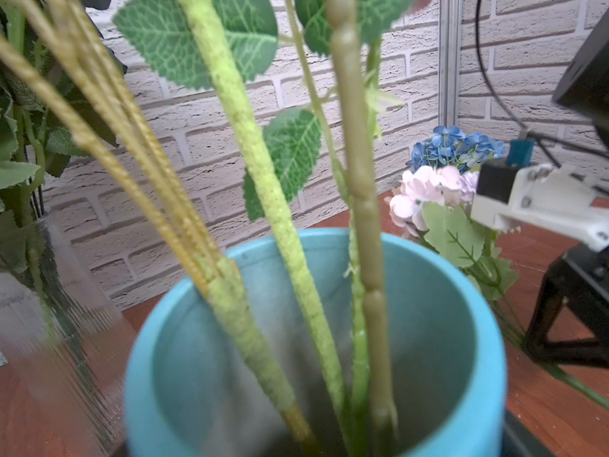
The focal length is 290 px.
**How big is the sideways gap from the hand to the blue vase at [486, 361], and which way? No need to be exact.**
right: 30mm

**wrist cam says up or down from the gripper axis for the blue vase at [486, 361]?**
up

